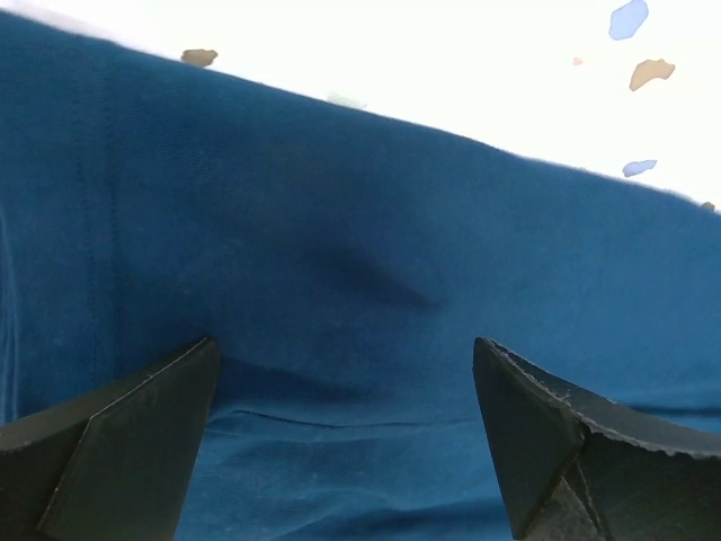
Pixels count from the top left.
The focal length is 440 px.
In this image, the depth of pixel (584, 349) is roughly 19.5 centimetres.
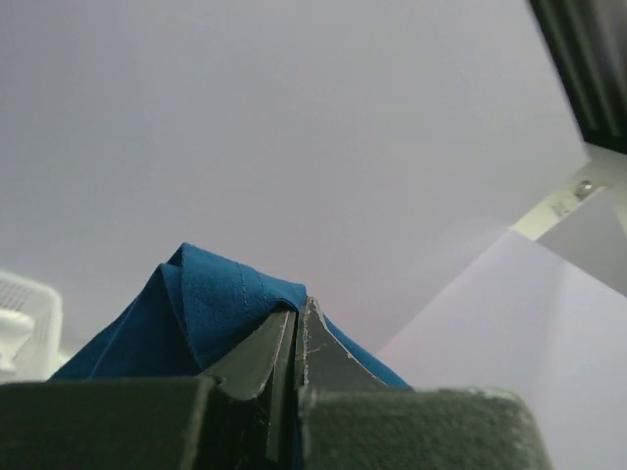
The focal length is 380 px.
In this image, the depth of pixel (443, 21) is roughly 79.1 centimetres.
